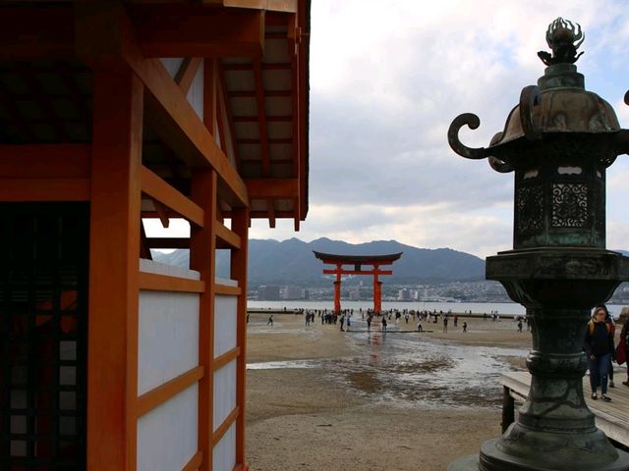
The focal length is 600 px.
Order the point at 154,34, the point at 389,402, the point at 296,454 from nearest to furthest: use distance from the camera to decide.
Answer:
the point at 154,34 < the point at 296,454 < the point at 389,402

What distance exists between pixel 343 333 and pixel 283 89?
3918cm

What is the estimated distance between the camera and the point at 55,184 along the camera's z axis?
371 cm

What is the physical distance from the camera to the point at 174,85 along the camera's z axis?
4512 millimetres

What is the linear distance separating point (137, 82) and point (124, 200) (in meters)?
0.75

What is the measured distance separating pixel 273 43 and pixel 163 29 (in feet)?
9.04

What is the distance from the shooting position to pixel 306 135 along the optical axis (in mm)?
8070

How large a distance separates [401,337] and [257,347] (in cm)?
1453

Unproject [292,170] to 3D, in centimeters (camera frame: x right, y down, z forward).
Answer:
(-31, -92, 848)

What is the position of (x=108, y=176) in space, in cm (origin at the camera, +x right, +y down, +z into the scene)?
(-123, -35, 361)

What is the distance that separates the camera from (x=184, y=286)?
4969 millimetres

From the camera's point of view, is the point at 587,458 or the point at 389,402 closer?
the point at 587,458

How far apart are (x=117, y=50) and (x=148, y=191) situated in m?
1.01

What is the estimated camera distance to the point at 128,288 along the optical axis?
3531mm

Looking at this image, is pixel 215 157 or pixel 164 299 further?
pixel 215 157

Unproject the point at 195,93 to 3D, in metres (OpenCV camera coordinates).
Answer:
(-1.11, -1.32, 5.61)

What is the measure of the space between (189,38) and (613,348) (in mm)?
8660

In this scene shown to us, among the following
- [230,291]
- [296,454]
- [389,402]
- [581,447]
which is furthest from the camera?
[389,402]

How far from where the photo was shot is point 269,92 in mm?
7156

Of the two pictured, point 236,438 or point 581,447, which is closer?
point 581,447

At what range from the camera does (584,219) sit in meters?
5.54

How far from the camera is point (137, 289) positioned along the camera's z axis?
12.1 feet

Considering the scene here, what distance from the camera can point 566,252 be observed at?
207 inches
